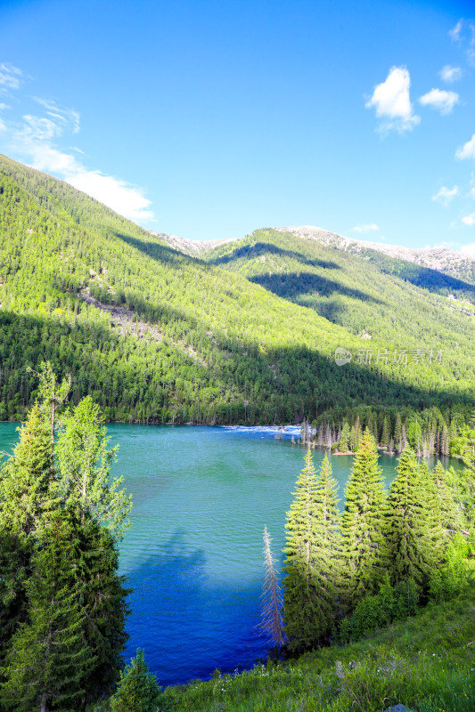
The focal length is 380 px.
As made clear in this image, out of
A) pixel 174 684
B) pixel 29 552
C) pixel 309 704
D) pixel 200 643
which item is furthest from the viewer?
pixel 200 643

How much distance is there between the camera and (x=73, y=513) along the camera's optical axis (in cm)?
1859

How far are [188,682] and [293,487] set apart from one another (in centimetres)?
4778

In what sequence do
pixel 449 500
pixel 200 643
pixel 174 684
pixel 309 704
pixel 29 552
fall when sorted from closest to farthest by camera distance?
pixel 309 704 → pixel 29 552 → pixel 174 684 → pixel 200 643 → pixel 449 500

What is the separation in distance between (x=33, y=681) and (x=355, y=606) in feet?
73.7

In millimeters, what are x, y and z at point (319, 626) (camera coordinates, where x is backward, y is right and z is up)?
(-25188, 5498, -18139)

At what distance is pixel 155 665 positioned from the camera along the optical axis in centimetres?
2508

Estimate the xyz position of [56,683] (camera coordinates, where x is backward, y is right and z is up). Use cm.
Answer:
(-1470, -708, -1286)

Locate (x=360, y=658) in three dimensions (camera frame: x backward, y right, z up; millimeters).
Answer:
(-17078, 5592, -13758)

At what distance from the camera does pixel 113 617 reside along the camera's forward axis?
1808cm

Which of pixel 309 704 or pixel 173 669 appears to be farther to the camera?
pixel 173 669

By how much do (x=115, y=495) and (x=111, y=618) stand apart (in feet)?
21.7

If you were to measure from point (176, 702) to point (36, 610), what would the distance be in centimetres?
656

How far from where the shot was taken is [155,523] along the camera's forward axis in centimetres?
4959

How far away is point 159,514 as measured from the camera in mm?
52969

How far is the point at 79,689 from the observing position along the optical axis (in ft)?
52.3

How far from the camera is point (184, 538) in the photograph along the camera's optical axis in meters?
45.3

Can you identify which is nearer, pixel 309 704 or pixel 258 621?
pixel 309 704

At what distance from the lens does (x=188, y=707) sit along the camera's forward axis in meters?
13.7

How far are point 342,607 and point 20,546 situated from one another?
22.9 m

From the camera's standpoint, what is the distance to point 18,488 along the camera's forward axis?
18422 mm

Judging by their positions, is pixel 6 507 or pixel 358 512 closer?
pixel 6 507

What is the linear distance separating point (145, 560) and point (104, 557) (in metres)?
24.8
